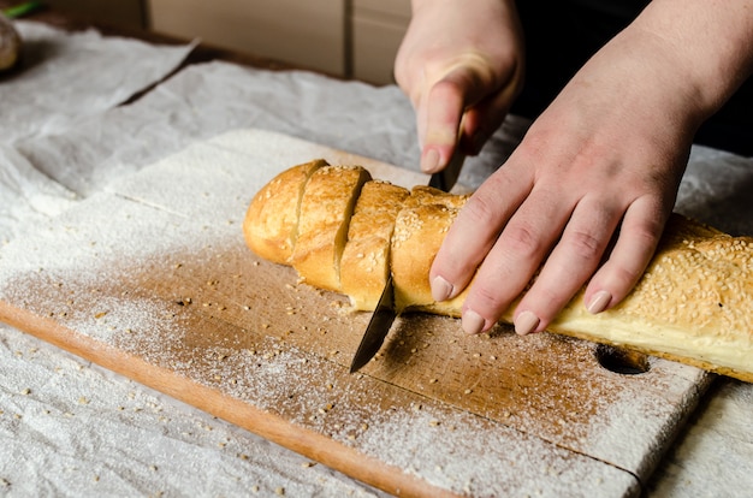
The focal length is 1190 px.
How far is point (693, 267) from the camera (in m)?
0.65
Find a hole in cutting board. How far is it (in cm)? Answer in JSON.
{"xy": [622, 360], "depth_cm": 67.1}
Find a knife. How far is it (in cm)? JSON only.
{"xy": [389, 290], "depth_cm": 68.1}
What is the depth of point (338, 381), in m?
0.65
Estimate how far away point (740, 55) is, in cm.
71.2
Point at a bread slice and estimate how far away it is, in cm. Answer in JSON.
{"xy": [371, 243], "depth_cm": 68.9}
